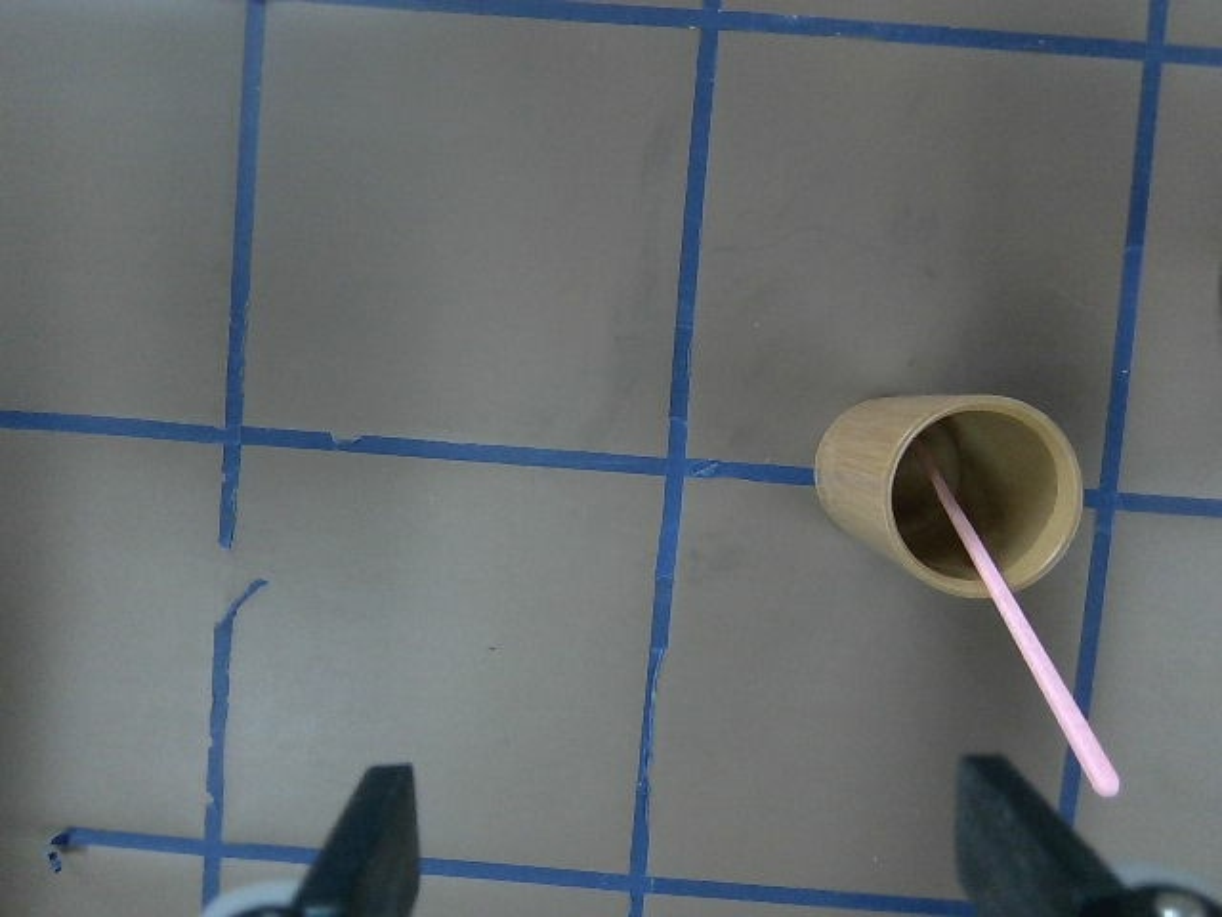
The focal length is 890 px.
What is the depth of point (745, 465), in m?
0.49
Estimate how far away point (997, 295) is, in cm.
47.7
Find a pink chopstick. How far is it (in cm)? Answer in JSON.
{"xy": [1093, 759], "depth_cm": 29.0}
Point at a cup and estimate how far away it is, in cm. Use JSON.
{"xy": [1007, 463], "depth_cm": 41.2}
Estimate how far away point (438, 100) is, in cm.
47.3
